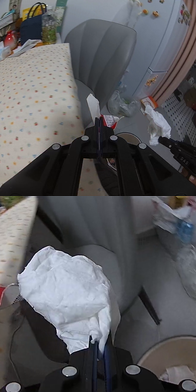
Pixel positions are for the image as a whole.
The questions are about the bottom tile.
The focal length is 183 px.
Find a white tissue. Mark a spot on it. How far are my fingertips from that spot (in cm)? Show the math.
Where the fingertips would meet: at (98, 338), depth ≈ 12.9 cm
White tissue: at (67, 289), depth ≈ 11.4 cm
Forward = object depth - fingertip depth = 11.4 - 12.9 = -1.5 cm
Right of the fingertips ≈ -2.0 cm
Down from the fingertips ≈ -3.6 cm
Straight-line distance = √(forward² + right² + down²) = √((-1.5)² + (-2.0)² + (-3.6)²) = 4.4 cm
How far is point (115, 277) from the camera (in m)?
0.572
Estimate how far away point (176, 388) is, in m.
0.068
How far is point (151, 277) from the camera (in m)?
1.065
